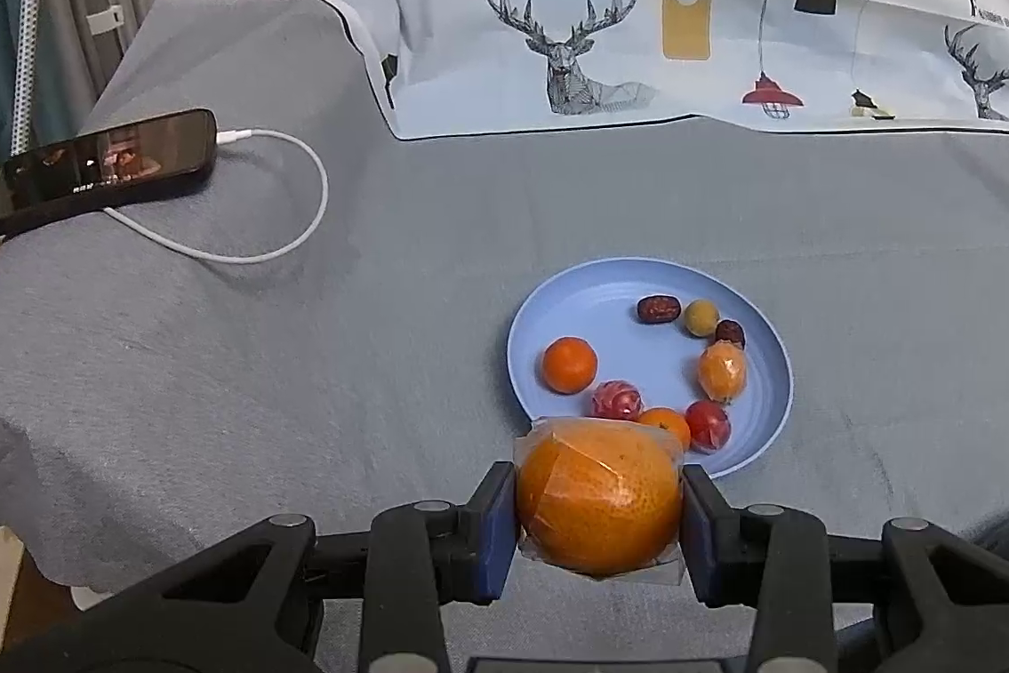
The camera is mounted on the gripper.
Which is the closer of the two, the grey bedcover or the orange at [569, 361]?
orange
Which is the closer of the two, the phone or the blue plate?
phone
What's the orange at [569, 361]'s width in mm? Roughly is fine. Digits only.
38
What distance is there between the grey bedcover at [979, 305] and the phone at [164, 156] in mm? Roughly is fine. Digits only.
664
